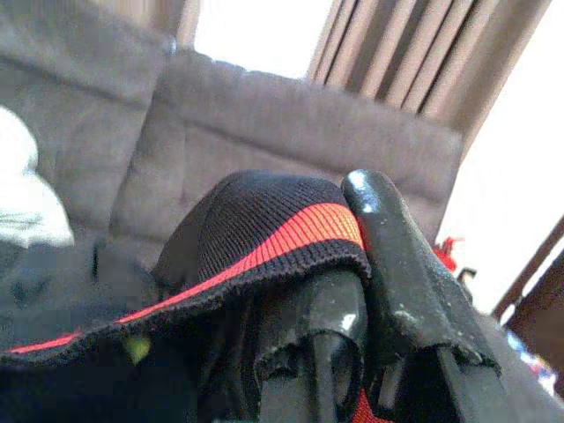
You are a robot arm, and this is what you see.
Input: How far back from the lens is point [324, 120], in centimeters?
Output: Roughly 92 centimeters.
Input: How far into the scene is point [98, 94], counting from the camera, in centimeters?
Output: Roughly 83 centimeters.
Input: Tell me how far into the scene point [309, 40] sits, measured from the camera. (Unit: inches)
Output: Roughly 42 inches.
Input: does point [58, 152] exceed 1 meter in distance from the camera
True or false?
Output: False.
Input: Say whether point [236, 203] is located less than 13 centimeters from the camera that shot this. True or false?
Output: True.
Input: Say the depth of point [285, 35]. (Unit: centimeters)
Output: Roughly 107 centimeters.
